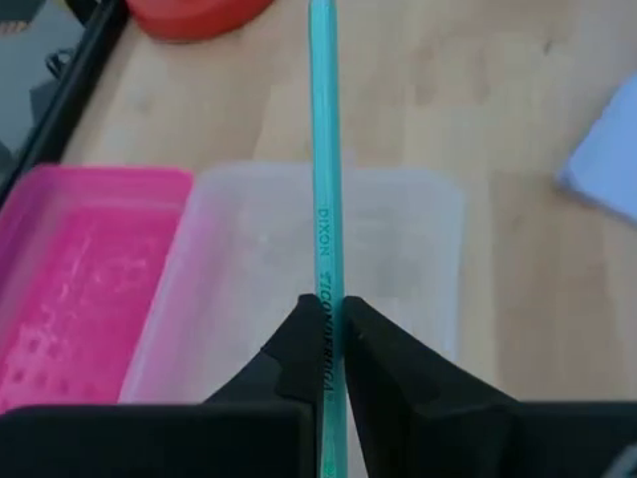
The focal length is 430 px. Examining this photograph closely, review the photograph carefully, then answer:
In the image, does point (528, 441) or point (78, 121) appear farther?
point (78, 121)

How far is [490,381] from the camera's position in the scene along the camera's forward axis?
187mm

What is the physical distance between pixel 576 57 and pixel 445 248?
147mm

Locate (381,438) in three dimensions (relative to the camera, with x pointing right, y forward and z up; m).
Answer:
(0.011, 0.074, -0.034)

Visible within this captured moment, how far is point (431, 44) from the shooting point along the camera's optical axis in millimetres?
286

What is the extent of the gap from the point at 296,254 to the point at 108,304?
114 mm

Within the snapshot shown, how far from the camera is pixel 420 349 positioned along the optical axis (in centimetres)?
7.6

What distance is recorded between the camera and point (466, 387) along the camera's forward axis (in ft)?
0.21

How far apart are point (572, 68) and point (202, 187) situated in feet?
0.72

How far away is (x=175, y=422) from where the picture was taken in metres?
0.04

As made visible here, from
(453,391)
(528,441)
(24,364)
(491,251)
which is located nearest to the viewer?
(528,441)

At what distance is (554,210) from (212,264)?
17.6 centimetres

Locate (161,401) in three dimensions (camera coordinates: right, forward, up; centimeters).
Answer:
(-7.4, 19.6, -7.6)

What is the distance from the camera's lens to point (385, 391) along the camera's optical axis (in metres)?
0.07

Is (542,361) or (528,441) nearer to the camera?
(528,441)

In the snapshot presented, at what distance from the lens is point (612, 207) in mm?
209

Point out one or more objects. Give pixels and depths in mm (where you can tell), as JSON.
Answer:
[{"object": "clear box", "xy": [252, 266]}, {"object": "thin teal pencil", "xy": [324, 173], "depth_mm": 101}]

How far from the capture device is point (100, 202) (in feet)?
0.89
